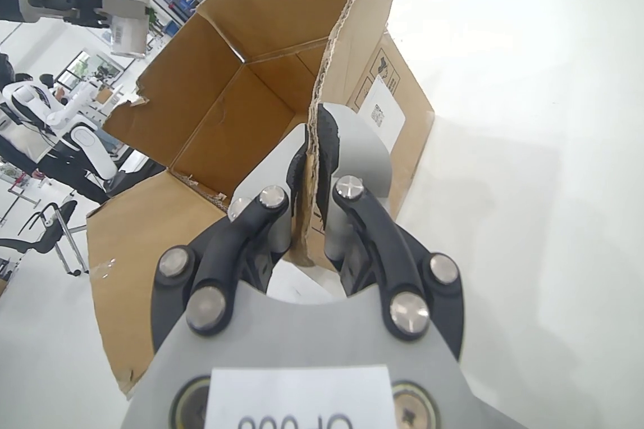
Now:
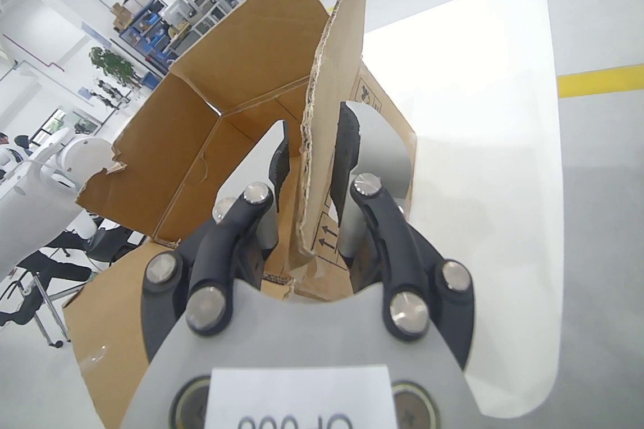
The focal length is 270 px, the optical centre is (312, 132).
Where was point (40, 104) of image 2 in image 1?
[66, 45]
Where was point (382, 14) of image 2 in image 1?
out of view
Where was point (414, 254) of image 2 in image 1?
on the gripper
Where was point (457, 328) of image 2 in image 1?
on the gripper
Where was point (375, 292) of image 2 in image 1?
on the gripper
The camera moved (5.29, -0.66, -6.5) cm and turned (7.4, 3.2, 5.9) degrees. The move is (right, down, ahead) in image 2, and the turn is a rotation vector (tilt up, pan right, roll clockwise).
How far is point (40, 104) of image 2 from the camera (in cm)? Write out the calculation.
Match in image 1: (66, 45)
Lens distortion: too large to triangulate
Depth ≈ 500.1 cm
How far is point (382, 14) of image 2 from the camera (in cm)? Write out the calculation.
Match in image 1: out of view, so can't triangulate
Depth ≈ 217.6 cm
